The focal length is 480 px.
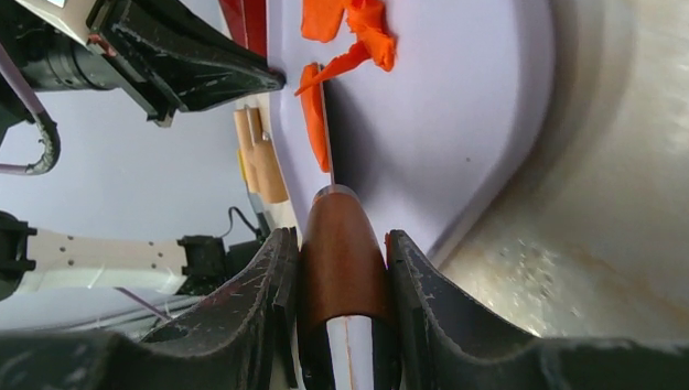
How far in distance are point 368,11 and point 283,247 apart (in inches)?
3.68

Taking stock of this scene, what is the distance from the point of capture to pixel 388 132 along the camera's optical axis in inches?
7.77

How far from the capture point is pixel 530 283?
0.127 metres

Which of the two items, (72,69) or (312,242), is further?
(72,69)

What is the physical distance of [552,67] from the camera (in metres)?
0.094

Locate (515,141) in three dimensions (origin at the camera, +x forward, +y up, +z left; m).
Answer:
(0.102, 0.012, -0.037)

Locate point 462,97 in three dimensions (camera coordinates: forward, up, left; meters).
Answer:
(0.136, 0.028, -0.034)

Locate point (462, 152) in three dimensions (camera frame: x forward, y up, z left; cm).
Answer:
(14.2, 1.3, -3.6)

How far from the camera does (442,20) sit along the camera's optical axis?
13.6cm

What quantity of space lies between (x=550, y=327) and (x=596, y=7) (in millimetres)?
79

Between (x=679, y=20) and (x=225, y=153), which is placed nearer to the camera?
(x=679, y=20)

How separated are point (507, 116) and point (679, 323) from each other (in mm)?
58

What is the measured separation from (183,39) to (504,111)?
280mm

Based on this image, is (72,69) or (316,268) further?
(72,69)

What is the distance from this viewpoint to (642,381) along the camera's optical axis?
0.105 ft

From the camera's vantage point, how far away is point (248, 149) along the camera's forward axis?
59.0cm

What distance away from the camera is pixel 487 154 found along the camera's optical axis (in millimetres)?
130

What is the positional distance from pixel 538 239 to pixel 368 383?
0.182 feet

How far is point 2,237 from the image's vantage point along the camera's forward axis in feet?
1.800

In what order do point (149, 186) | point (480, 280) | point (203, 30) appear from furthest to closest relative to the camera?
point (149, 186) > point (203, 30) > point (480, 280)

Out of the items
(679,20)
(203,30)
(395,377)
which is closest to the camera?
(679,20)

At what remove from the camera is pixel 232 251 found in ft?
2.419

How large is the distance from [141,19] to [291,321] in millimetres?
288
